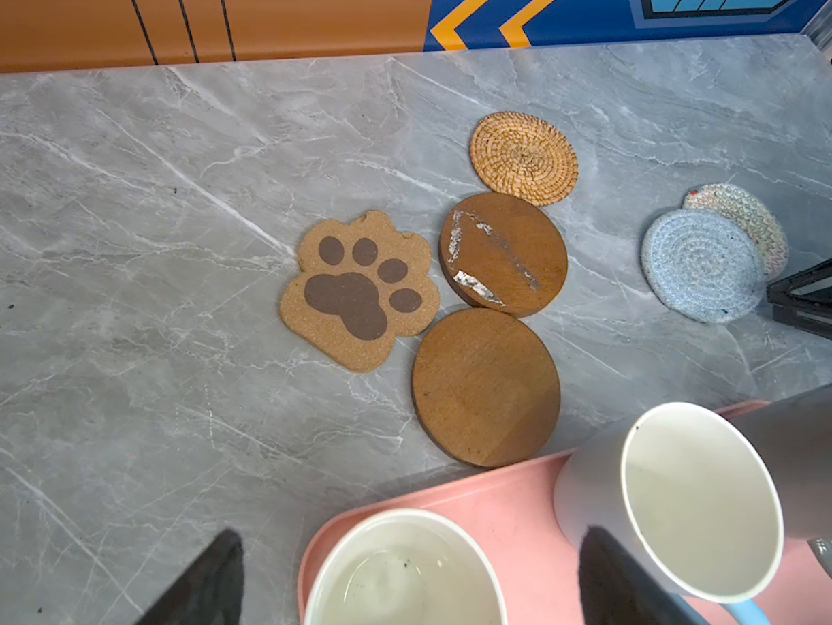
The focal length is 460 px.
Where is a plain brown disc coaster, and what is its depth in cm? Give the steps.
Location: (487, 389)
Edges: (415, 404), (555, 369)
Apparent size = √((555 - 415)² + (404 - 369)²) = 144 px
Real size ≈ 10.9 cm
Distance = focal length × real size / apparent size = 460 × 10.9 / 144 = 34.8 cm
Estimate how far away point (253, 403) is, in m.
0.31
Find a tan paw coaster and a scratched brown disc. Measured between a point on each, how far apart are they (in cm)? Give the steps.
Tan paw coaster: pixel (359, 298), depth ≈ 34.7 cm
Scratched brown disc: pixel (500, 241), depth ≈ 38.4 cm
Difference across the image ≈ 12.2 cm
Depth difference = 38.4 - 34.7 = 3.7 cm
Total distance = √(difference across the image² + depth difference²) = √(12.2² + 3.7²) = 12.7 cm
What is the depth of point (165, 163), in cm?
37.8
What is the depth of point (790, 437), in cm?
26.6
